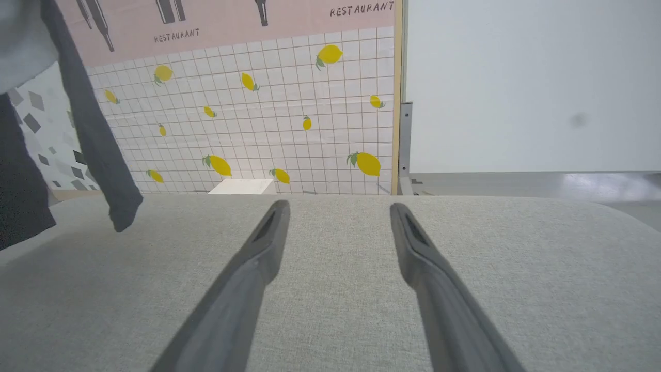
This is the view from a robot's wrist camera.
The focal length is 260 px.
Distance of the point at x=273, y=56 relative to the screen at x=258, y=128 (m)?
0.249 m
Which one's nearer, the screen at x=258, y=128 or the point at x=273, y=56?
the point at x=273, y=56
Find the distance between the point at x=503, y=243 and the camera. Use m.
0.281 m
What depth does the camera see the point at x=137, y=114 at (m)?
0.985 m
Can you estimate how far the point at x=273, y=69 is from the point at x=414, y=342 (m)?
0.821 m
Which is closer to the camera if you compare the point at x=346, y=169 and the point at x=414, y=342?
the point at x=414, y=342
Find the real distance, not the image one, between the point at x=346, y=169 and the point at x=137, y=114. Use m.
0.852 m
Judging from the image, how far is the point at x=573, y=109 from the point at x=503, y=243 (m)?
0.928 m
